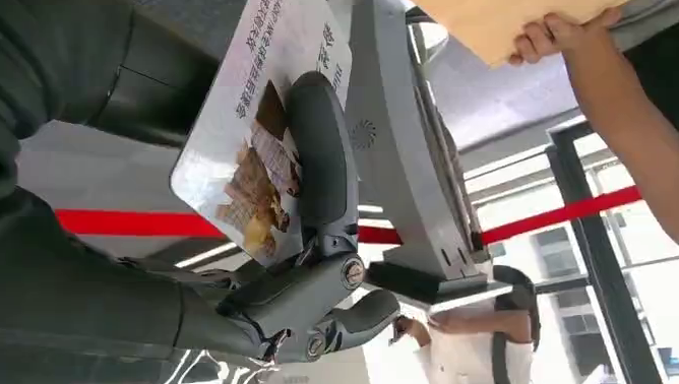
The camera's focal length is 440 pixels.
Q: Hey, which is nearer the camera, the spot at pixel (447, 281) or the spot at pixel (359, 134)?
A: the spot at pixel (447, 281)
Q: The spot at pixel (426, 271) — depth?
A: about 114.2 cm
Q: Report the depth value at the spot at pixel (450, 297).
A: about 106.0 cm
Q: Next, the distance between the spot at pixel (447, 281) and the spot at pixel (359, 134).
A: about 50.3 cm
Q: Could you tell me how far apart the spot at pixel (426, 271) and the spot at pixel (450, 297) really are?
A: about 10.2 cm
